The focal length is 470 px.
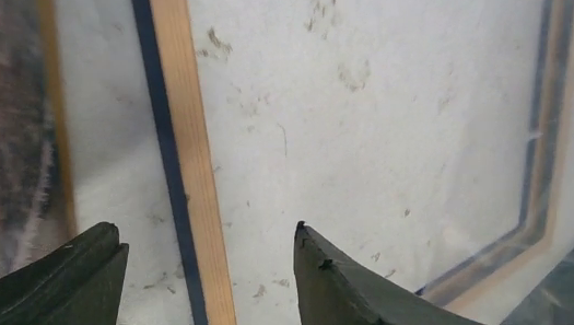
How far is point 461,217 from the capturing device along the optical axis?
0.38 metres

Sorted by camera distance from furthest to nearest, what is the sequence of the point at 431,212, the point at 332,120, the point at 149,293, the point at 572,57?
the point at 572,57, the point at 431,212, the point at 332,120, the point at 149,293

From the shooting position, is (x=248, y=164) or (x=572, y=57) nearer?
(x=248, y=164)

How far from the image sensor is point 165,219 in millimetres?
213

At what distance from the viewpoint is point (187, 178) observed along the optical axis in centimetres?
21.5

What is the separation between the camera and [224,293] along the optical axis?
24.2 centimetres

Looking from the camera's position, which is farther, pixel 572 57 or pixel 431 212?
pixel 572 57

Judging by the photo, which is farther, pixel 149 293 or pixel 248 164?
pixel 248 164

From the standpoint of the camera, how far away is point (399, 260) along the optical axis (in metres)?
0.34

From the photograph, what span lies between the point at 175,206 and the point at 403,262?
19.3cm

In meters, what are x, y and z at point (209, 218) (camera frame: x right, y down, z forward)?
(-0.038, 0.027, 0.228)

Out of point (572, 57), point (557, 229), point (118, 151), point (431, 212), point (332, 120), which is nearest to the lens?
point (118, 151)

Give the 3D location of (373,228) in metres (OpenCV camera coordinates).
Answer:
(0.054, 0.043, 0.314)

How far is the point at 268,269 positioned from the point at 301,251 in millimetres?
133

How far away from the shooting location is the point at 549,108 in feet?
1.38

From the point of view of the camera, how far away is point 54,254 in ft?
0.34

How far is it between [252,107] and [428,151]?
150mm

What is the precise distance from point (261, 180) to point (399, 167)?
0.363 ft

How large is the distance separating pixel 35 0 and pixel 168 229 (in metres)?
0.11

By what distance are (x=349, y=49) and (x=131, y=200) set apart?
0.462 ft

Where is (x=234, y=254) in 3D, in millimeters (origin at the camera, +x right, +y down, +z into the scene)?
(-28, 48, 245)

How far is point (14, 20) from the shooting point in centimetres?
15.0

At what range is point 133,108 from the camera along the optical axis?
19.2 centimetres
